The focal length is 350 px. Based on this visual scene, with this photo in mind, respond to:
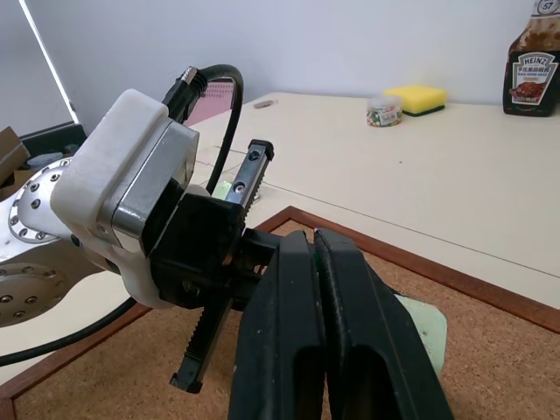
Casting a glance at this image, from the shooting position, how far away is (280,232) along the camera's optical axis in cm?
34.1

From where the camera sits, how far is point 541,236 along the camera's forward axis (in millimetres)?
286

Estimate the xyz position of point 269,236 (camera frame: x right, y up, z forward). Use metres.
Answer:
(-0.003, -0.012, 0.156)

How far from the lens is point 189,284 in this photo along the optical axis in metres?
0.142

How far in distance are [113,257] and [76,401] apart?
154 mm

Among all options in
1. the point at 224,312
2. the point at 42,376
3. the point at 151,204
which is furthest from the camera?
the point at 42,376

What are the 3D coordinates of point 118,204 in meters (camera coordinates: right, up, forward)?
(-0.046, 0.002, 0.100)

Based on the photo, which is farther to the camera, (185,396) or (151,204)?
(185,396)

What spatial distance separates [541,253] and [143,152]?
304 millimetres

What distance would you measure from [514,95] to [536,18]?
0.101 meters

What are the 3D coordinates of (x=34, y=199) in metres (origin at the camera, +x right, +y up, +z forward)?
(-0.118, 0.005, 0.168)

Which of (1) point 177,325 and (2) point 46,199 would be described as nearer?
(2) point 46,199

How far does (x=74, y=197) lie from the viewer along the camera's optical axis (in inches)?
3.84

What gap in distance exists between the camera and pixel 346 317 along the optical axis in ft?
0.201

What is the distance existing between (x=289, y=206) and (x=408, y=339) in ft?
1.036

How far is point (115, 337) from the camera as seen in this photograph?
0.260 metres

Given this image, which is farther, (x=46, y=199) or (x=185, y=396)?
(x=185, y=396)

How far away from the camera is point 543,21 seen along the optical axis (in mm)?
455

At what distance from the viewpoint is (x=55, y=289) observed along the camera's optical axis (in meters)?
0.189

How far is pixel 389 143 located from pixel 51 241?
461mm

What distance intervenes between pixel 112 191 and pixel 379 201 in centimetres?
32.4

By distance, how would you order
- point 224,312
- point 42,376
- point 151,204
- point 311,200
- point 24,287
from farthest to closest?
point 311,200, point 42,376, point 24,287, point 224,312, point 151,204

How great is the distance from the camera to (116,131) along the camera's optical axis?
0.105 metres
